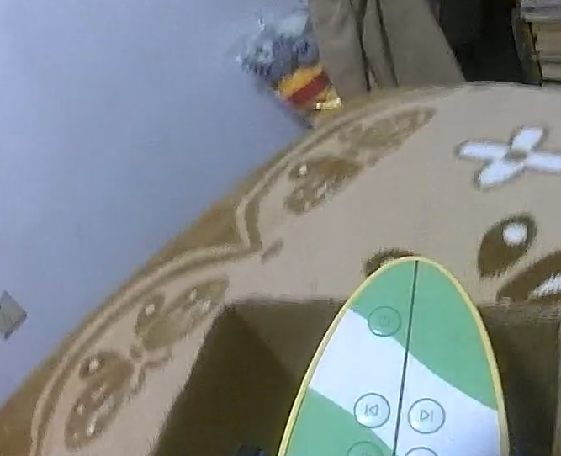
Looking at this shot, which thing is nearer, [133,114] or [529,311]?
[529,311]

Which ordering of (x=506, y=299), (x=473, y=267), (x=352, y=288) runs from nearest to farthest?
(x=506, y=299)
(x=473, y=267)
(x=352, y=288)

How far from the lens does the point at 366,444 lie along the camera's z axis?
109 millimetres

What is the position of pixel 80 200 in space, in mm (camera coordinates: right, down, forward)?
(-476, -79, 1171)

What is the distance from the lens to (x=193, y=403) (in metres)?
0.197

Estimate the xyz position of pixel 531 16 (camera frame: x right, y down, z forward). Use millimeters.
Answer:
(493, -469, 937)

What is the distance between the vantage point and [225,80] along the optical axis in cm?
127.1

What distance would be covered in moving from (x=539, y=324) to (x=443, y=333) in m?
0.050

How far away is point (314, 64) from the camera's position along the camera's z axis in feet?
4.063

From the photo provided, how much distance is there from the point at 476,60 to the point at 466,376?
47.13 inches

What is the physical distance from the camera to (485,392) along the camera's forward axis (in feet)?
0.356

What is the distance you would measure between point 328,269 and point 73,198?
947 mm

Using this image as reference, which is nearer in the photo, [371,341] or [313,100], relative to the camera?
[371,341]

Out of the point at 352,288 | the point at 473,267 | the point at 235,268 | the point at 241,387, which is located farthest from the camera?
the point at 235,268

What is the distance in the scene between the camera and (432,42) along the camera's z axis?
1.093 metres

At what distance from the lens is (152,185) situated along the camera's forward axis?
1.251 metres

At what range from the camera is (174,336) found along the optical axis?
16.54 inches

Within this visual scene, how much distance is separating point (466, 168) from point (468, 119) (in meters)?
0.094

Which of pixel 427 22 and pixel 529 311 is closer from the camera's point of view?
pixel 529 311

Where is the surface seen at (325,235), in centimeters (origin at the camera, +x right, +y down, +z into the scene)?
(3.6, 0.6, 41.8)

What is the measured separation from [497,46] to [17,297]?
1.273 meters

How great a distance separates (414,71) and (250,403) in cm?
107.8

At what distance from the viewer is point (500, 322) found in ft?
0.519
